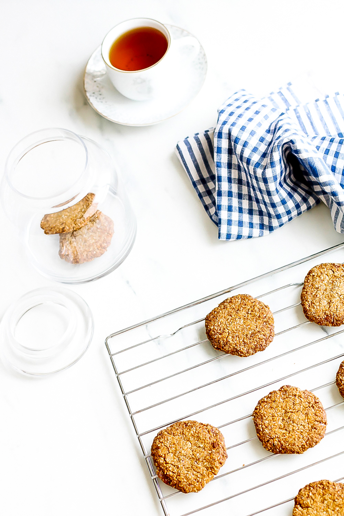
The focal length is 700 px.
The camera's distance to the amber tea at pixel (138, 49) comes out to 79.3 cm.
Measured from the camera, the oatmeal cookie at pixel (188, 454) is 70.2 cm away.
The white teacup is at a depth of 76.9 cm.
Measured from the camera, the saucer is 81.5 cm away.
